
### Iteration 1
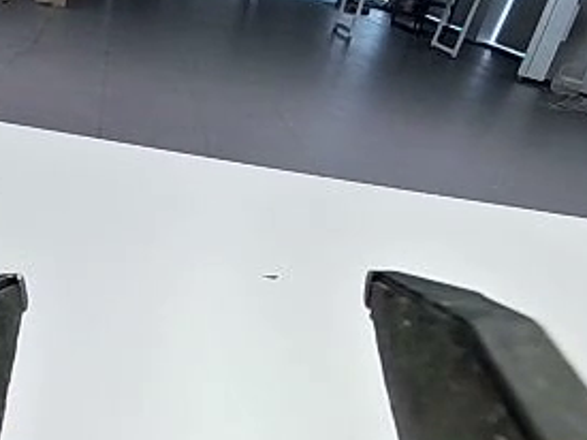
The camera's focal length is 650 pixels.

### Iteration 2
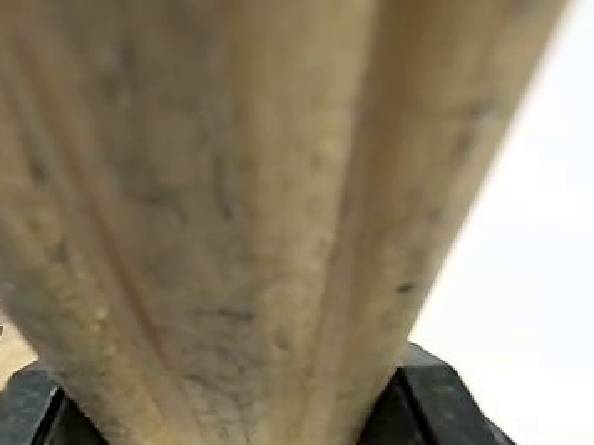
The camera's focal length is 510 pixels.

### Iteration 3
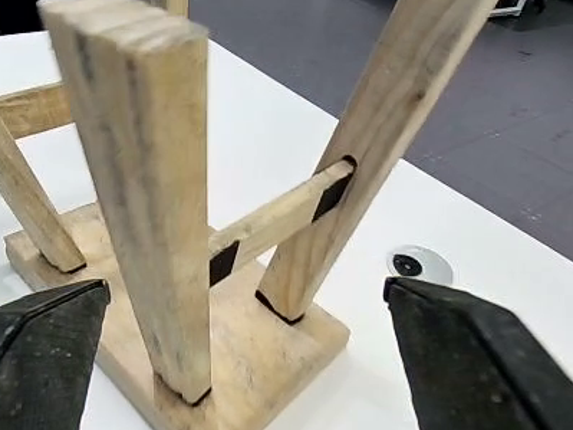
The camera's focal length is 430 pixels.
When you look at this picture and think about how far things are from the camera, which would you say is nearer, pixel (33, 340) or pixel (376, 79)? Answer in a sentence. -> I'd say pixel (33, 340).
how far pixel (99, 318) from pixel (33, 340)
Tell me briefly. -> About 29 millimetres, straight-line.
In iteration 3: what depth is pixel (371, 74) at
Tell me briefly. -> Looks like 182 millimetres.
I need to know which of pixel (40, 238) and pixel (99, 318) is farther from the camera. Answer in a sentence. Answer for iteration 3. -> Pixel (40, 238) is the more distant one.
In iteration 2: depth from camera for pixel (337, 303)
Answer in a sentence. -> I'd estimate 54 millimetres.
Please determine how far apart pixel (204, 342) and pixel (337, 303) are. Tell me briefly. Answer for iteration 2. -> About 15 millimetres, straight-line.
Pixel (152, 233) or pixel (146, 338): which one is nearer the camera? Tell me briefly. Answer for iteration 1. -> Looks like pixel (146, 338).
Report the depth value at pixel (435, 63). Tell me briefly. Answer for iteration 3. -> Approximately 162 millimetres.
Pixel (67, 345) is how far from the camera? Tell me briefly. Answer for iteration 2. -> Roughly 51 millimetres from the viewpoint.
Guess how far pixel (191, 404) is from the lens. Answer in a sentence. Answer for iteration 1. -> I'd estimate 238 millimetres.
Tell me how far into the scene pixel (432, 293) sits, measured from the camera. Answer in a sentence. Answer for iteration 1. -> That's 85 millimetres.
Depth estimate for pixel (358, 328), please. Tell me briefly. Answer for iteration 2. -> Around 56 millimetres.
